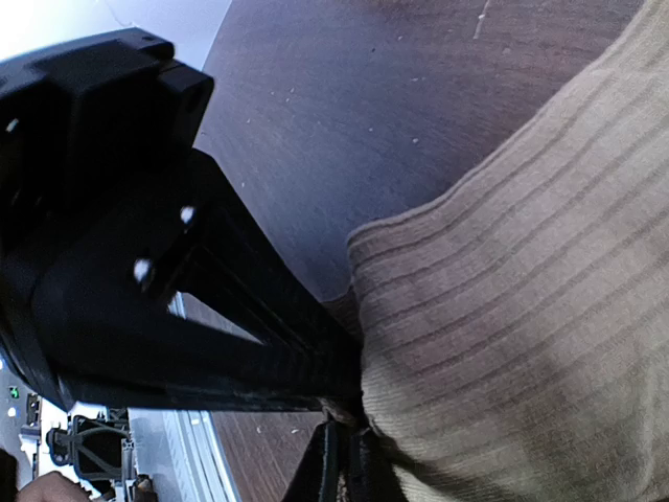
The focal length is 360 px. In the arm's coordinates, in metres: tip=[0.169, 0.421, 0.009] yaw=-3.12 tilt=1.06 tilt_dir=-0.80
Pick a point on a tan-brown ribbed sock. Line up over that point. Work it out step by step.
Tan-brown ribbed sock: at (514, 295)
Spot straight below the gripper: (345, 438)
Gap right in the image ≈ 0.052 m
Gap up in the image ≈ 0.035 m
Image right, in the arm's axes = (cos(yaw), sin(yaw)) = (cos(-3.12), sin(-3.12)) = (-1.000, -0.022)
Image up, in the arm's axes = (-sin(yaw), cos(yaw)) = (0.022, -1.000)
Move = gap right × image right + gap up × image up = 0.052 × (-1.000, -0.022) + 0.035 × (0.022, -1.000) = (-0.051, -0.036) m
Target = tip + move = (0.169, 0.421) + (-0.051, -0.036) = (0.118, 0.385) m
Length of the move = √((-0.051)² + (-0.036)²) = 0.062 m
Lined up before moving (within 0.02 m)? 0.062 ≥ 0.02, so no
